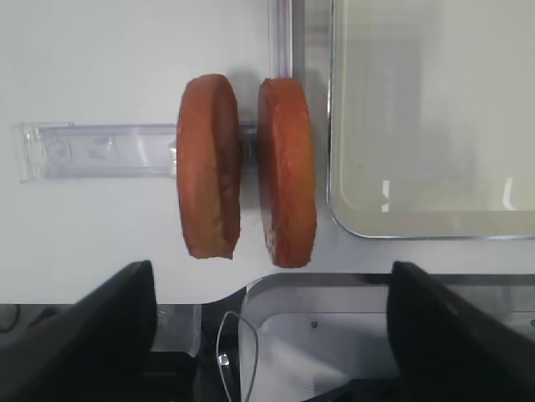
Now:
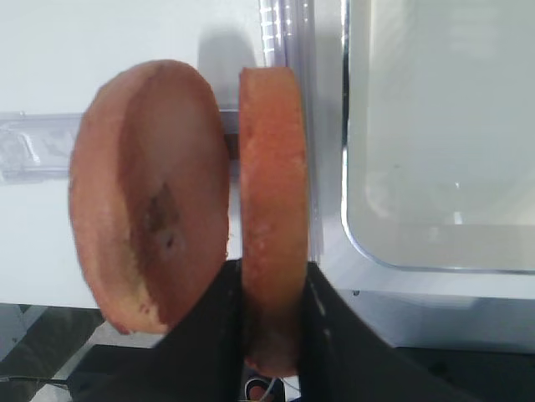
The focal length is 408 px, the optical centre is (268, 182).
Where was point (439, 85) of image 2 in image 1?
[386, 111]
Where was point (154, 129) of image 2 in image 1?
[222, 109]
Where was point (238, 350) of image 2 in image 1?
on the gripper
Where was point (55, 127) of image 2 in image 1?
[100, 135]
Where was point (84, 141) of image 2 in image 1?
[188, 108]
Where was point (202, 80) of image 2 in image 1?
[234, 96]
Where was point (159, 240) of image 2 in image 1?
[224, 179]
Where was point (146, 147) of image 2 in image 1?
[220, 118]
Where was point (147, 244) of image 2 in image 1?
[221, 177]
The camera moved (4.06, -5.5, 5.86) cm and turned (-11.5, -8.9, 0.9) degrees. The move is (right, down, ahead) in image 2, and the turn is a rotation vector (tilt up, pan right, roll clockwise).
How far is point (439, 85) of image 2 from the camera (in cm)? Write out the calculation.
Same point in image 1: (386, 111)
Lens distortion: small
With the camera's turn undone = (386, 111) rotated by (11.5, 8.9, -0.9) degrees = (467, 12)
Disparity in y = 12 − 85 = -73 px
Pixels from centre = 12 − 182 = -170 px
Depth = (focal length × move down − pixels from centre × move ahead) ÷ disparity = (408 × (-5.5) − (-170) × 5.86) ÷ (-73) = (-2244 − (-996.2)) ÷ (-73) = -1247.8 ÷ (-73) = 17.1 cm
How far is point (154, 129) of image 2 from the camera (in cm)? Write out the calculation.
Same point in image 1: (222, 109)
Lens distortion: small
With the camera's turn undone = (222, 109) rotated by (11.5, 8.9, -0.9) degrees = (283, 21)
Disparity in x = 283 − 154 = 129 px
Pixels from centre = 283 − 268 = 15 px
Depth = (focal length × move right − pixels from centre × move ahead) ÷ disparity = (408 × 4.06 − 15 × 5.86) ÷ 129 = (1656.48 − 87.9) ÷ 129 = 1568.58 ÷ 129 = 12.2 cm
